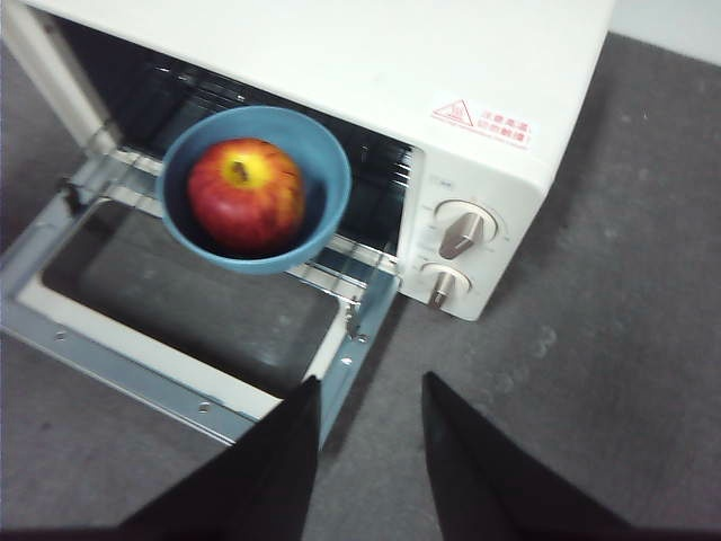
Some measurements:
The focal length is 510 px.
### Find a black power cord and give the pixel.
black power cord not visible

